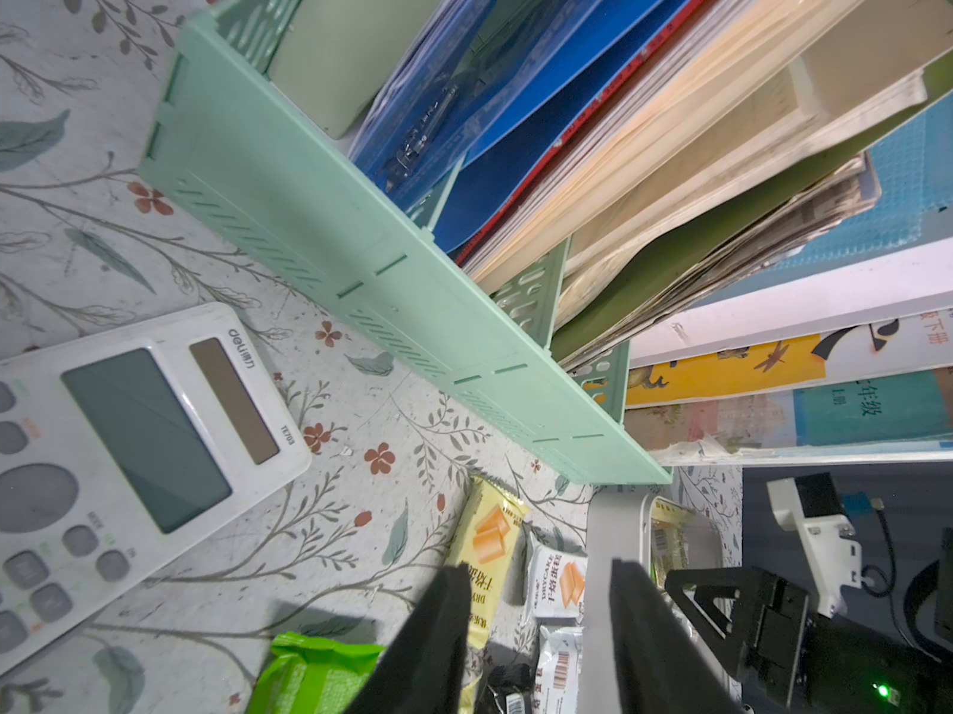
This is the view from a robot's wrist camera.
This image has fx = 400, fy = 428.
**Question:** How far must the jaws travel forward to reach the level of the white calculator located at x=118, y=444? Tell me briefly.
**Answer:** Approximately 1.8 inches.

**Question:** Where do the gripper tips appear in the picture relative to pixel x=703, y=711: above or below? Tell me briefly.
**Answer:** The gripper tips appear above pixel x=703, y=711 in the picture.

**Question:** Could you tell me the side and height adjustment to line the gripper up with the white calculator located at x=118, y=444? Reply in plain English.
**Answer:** Needs 5.6 inches left and 0.1 inches up to point at the white calculator located at x=118, y=444.

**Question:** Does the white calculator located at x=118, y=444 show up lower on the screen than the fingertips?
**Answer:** No.

